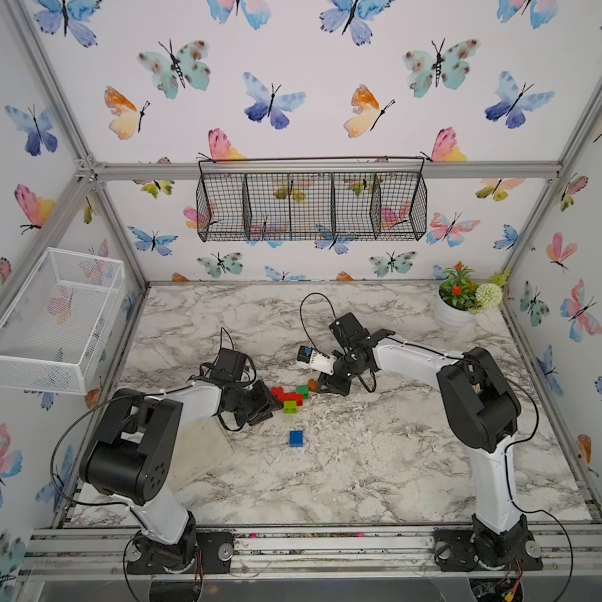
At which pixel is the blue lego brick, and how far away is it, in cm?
(297, 437), 89.0 cm
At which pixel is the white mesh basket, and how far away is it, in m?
(60, 321), 0.885 m
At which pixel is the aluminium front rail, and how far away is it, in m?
(46, 554), 0.764 m
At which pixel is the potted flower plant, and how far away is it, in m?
(458, 300), 1.007 m
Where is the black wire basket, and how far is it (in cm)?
(262, 197), 99.2 cm
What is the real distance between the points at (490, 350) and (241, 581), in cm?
84.2
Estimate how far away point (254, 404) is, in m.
0.84
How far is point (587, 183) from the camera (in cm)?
90.0
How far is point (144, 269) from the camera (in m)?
1.23
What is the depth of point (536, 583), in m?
0.72
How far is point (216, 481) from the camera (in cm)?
84.9
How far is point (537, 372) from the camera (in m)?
1.07
